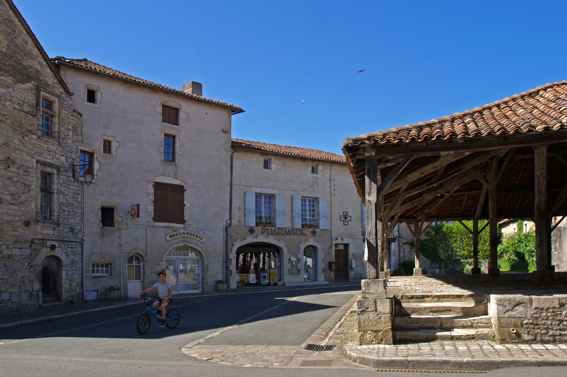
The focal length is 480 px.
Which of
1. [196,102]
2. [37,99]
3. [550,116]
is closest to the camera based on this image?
[550,116]

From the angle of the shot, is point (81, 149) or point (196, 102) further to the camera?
point (196, 102)

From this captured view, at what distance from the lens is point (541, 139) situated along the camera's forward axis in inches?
257

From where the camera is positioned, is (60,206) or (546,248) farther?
(60,206)

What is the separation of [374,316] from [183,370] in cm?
251

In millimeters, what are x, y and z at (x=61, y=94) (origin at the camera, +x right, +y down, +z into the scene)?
(-7313, -3099, 15953)

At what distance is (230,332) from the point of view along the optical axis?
866cm

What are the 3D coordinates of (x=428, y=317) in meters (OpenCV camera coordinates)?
(2.06, 1.83, 6.88)

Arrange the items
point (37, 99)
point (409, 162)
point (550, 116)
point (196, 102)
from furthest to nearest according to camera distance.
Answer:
point (196, 102), point (37, 99), point (409, 162), point (550, 116)

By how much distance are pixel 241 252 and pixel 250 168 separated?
12.9 feet

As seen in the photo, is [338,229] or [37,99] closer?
[37,99]

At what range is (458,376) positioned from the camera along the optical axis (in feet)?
16.8

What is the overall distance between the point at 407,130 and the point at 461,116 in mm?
1278

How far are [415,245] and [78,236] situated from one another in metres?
11.5

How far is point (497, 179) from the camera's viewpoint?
33.8ft

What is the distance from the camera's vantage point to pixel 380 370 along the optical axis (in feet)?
18.1

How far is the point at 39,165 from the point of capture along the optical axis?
47.8ft

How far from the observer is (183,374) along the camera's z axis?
18.2ft

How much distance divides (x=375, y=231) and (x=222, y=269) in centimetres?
1540

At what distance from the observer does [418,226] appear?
53.1 feet

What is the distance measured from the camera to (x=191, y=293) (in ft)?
64.2

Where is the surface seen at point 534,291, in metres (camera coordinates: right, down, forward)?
(3.80, 1.56, 7.33)

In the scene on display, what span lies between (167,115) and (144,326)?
1311 cm
